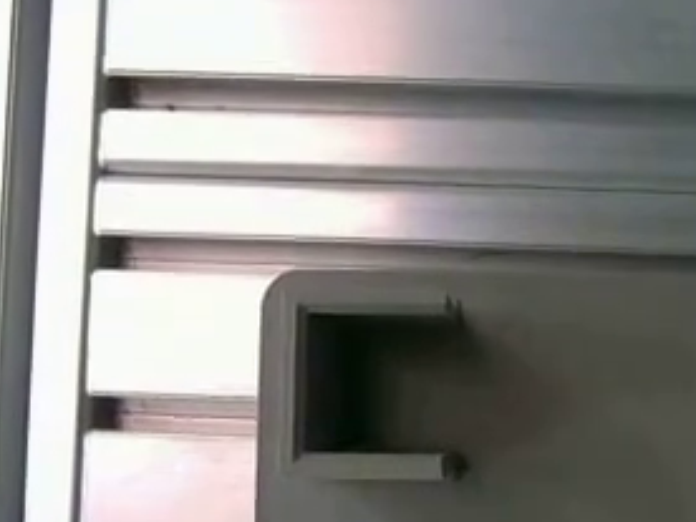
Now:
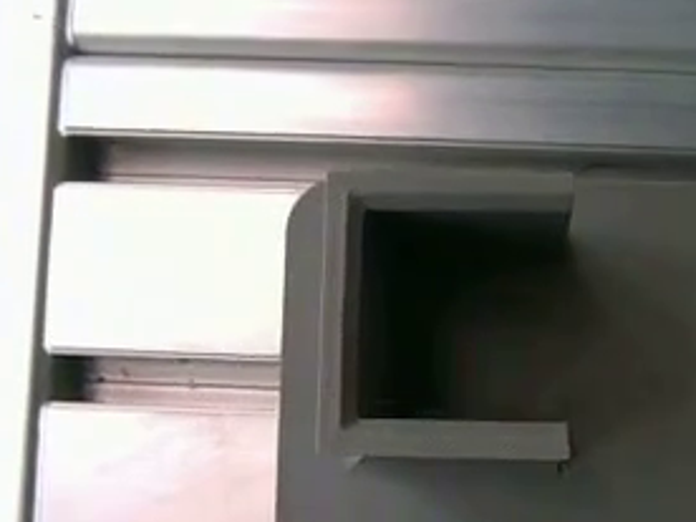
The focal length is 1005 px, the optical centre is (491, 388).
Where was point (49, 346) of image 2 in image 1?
[89, 390]
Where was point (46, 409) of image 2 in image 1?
[88, 436]
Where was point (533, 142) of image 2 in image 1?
[441, 241]
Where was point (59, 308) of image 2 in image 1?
[96, 362]
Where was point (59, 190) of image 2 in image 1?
[95, 275]
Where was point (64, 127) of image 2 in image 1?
[98, 229]
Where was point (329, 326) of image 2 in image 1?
[284, 393]
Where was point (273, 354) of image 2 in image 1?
[254, 398]
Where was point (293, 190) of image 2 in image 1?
[267, 274]
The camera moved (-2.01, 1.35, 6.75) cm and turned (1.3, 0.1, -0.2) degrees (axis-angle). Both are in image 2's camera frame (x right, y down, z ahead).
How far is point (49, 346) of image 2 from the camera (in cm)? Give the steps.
Same point in image 1: (89, 390)
Lens distortion: small
Without the rotation = (89, 390) rotated by (-1.3, -0.1, 0.2) degrees = (87, 411)
Shift in y = 411 - 346 = 65 px
Pixels from centre = 411 - 388 = 23 px
Depth = (focal length * move down - pixels from centre * move ahead) / shift = (1005 * 1.35 - 23 * 6.75) / 65 = (1356.75 - 155.25) / 65 = 1201.5 / 65 = 18.5 cm
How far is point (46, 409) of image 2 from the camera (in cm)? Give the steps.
Same point in image 1: (88, 436)
Lens distortion: small
Without the rotation = (88, 436) rotated by (-1.3, -0.1, 0.2) degrees = (85, 458)
Shift in y = 458 - 409 = 49 px
Pixels from centre = 458 - 388 = 70 px
Depth = (focal length * move down - pixels from centre * move ahead) / shift = (1005 * 1.35 - 70 * 6.75) / 49 = (1356.75 - 472.5) / 49 = 884.25 / 49 = 18.0 cm
